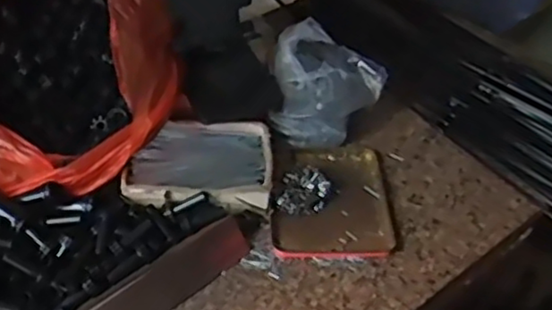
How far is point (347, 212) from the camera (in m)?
0.582
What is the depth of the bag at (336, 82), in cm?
64.9
